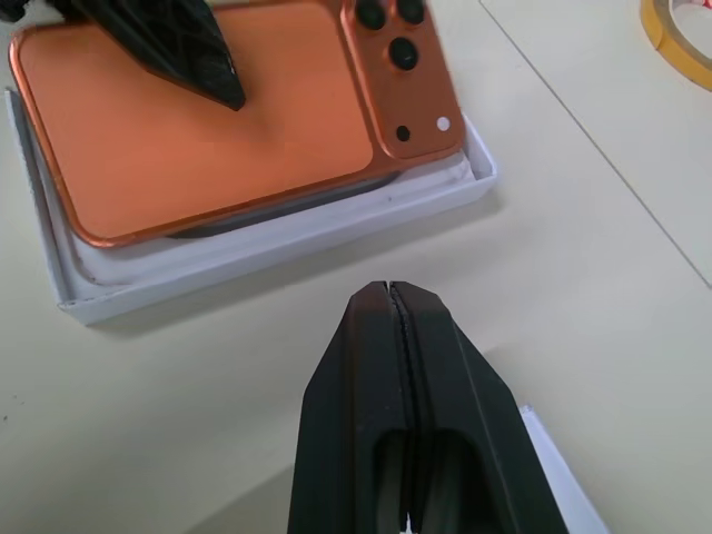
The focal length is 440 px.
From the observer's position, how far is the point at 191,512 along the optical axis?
5.66 inches

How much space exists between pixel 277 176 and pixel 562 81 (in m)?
0.212

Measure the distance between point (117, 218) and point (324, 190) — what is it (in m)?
0.074

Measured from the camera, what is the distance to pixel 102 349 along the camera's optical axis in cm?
16.0

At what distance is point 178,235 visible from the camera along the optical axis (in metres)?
0.166

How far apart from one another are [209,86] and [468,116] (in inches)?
5.96

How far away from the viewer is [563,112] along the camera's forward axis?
26.1 centimetres

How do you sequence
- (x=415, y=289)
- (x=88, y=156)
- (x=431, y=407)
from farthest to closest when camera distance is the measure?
1. (x=88, y=156)
2. (x=415, y=289)
3. (x=431, y=407)

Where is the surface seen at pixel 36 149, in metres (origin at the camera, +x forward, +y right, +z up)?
(0.155, -0.112, 0.042)

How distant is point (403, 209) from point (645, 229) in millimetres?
144

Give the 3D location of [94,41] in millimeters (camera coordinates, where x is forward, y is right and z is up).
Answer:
(136, -81, 71)

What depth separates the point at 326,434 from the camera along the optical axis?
6.0 cm

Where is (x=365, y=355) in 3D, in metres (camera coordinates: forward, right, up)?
(0.068, 0.002, -0.014)

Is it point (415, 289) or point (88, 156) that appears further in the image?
point (88, 156)

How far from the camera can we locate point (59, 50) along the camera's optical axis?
0.439ft

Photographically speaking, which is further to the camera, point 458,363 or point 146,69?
point 146,69

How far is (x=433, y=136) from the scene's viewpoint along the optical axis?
19.0cm

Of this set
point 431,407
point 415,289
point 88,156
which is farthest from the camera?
point 88,156

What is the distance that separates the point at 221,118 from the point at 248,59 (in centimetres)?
2.4

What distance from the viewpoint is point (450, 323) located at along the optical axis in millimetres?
76

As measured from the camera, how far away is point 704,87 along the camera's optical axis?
301mm

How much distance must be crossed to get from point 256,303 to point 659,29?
1.090 feet

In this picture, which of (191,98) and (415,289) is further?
(191,98)
